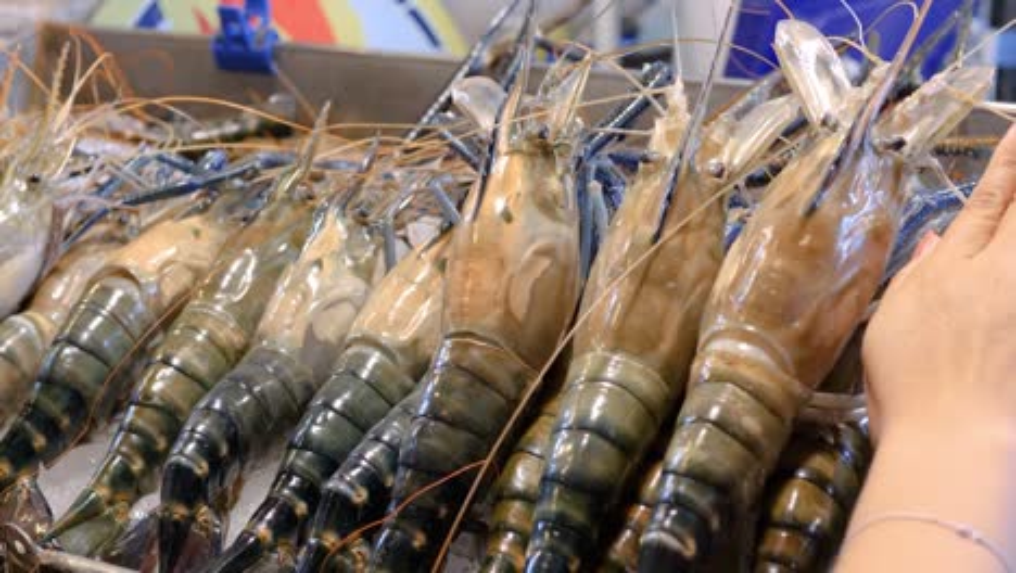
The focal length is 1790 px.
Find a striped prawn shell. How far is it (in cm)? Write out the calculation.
Pixel: (185, 370)
Endpoints: (72, 548), (294, 200)
Span in the image = √((294 - 72)² + (548 - 200)²) = 413 px
True span ≈ 19.0 cm
Distance from the camera = focal length · true span / span in the image = 1790 · 19.0 / 413 = 82.3 cm
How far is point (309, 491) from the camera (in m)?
0.760
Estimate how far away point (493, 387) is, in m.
0.730
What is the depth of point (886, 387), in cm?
64.6
